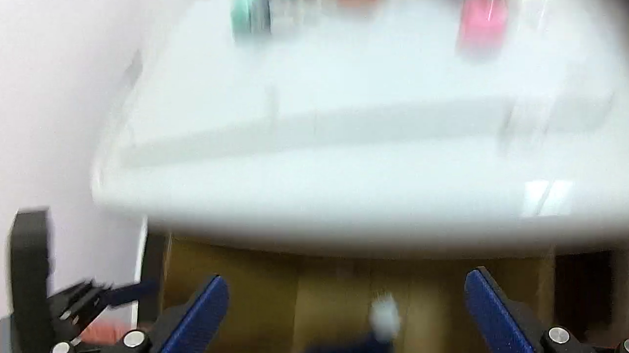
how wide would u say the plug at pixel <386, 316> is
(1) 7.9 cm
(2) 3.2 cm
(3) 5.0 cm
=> (3)
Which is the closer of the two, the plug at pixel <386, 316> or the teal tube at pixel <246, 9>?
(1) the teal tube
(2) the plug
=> (1)
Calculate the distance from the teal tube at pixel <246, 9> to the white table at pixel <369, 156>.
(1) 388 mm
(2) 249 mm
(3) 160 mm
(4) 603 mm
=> (2)
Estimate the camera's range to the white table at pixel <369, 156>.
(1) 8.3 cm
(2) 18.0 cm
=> (2)
